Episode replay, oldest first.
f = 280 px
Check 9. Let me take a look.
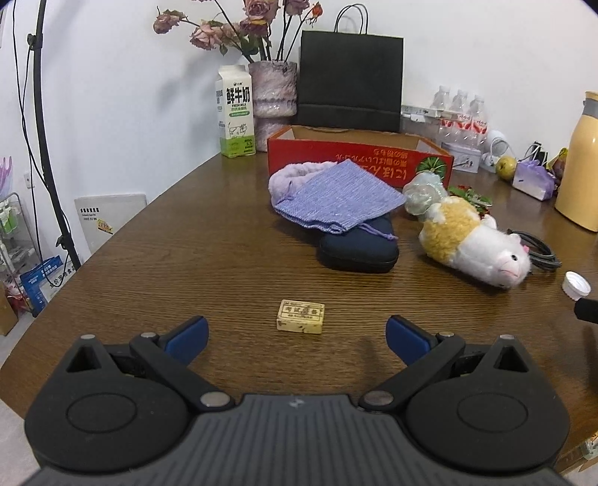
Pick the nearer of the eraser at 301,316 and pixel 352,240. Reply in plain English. Comparing the eraser at 301,316 and pixel 352,240, the smaller distance from the camera belongs to the eraser at 301,316.
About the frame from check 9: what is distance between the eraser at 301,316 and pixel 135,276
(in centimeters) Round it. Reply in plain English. Between the eraser at 301,316 and pixel 135,276, the distance is 17cm.
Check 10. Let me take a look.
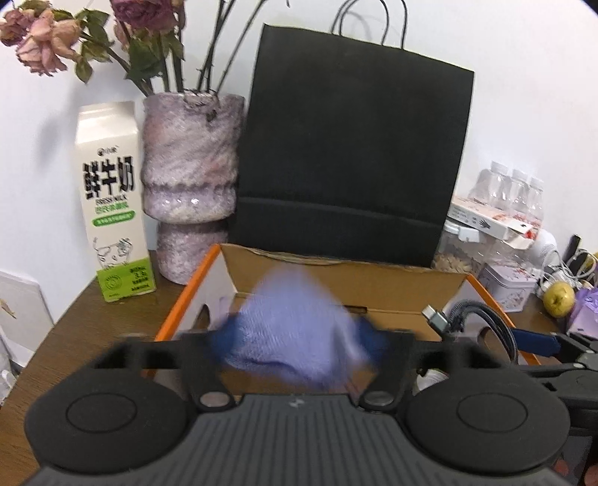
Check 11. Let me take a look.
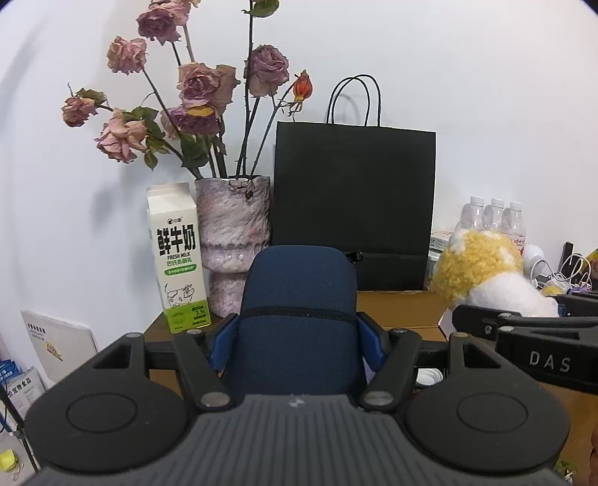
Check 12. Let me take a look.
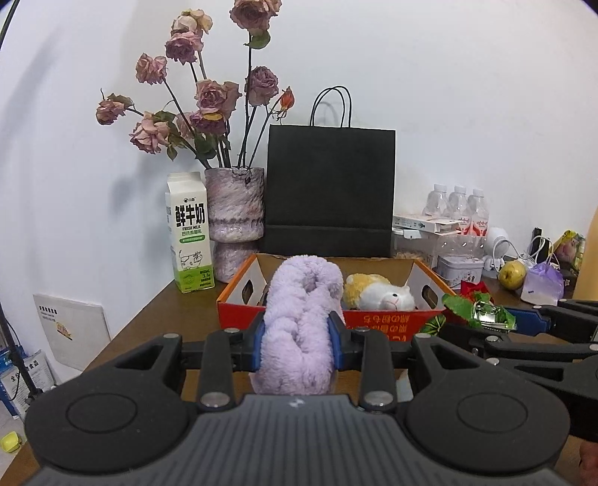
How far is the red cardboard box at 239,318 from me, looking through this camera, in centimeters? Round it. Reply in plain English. The camera is separated from the red cardboard box at 239,318 by 33cm.
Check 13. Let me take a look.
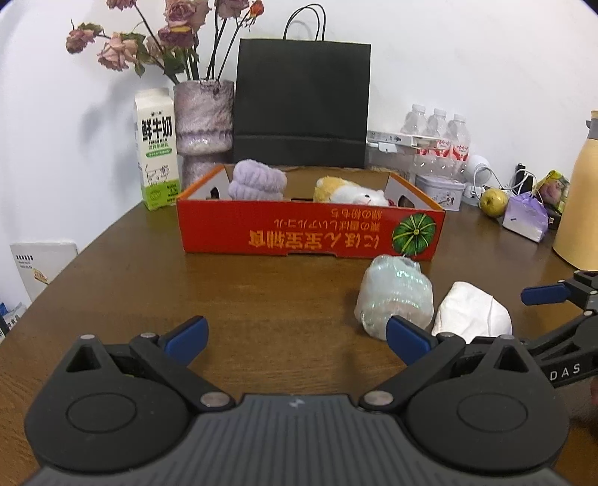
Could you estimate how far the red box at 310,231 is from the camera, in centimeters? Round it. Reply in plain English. From the lens, the red box at 310,231 is about 32cm away.
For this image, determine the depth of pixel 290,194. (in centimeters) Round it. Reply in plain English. Pixel 290,194 lies at roughly 53cm from the camera.
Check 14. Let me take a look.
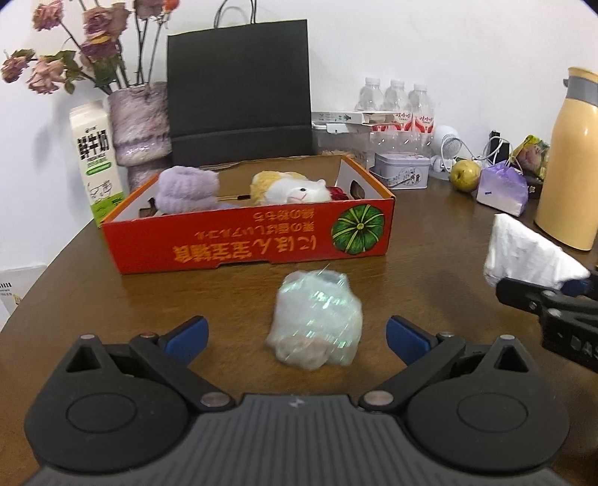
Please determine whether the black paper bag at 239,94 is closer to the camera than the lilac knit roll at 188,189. No
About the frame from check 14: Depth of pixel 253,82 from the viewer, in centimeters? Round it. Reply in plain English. Along the camera's viewing axis, pixel 253,82 is 41cm out.
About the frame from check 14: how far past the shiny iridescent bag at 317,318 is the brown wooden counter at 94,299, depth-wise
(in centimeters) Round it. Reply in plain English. The additional distance from the camera to the brown wooden counter at 94,299, beyond the shiny iridescent bag at 317,318, is 9cm.
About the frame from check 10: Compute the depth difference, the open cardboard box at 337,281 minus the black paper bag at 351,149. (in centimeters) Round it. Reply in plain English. The difference in camera distance, the open cardboard box at 337,281 minus the black paper bag at 351,149, is 5cm.
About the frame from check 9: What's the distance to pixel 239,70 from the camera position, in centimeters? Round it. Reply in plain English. Looking through the camera, pixel 239,70 is about 56cm away.
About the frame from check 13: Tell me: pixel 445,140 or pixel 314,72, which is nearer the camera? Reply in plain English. Between pixel 314,72 and pixel 445,140, the nearer to the camera turns out to be pixel 314,72.
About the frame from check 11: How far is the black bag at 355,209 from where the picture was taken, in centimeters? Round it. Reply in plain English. The black bag at 355,209 sits 41cm from the camera.
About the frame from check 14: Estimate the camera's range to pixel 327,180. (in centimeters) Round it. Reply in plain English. The range from the camera to pixel 327,180 is 49cm.
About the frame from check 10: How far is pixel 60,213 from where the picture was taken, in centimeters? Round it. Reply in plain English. The camera is separated from pixel 60,213 by 41cm.
